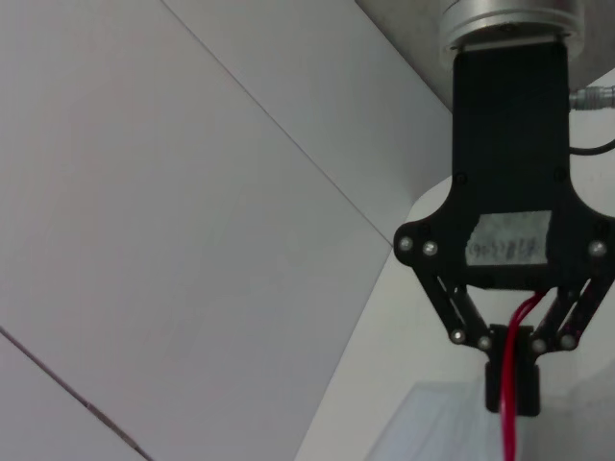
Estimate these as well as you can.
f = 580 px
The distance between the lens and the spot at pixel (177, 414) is 42.4 cm.
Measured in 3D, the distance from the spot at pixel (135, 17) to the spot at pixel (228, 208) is 17.2 cm.
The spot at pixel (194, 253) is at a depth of 46.1 cm.
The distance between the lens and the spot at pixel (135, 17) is 47.9 cm.
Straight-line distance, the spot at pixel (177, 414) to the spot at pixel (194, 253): 12.1 cm.
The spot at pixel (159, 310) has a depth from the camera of 43.6 cm.
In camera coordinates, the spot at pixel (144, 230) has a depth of 44.4 cm.
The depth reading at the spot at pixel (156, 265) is 44.3 cm.
